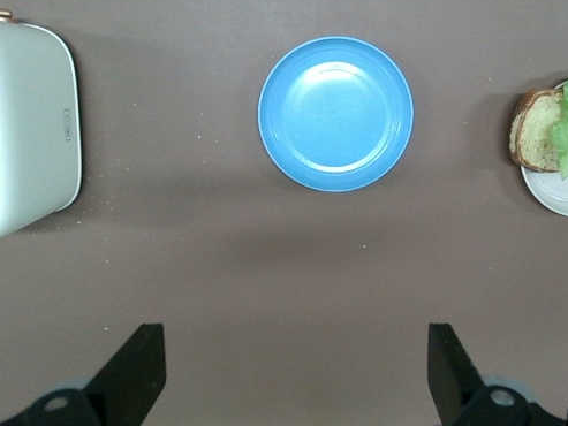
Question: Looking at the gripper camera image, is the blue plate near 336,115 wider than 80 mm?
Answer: yes

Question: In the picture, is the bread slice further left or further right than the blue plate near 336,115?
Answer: right

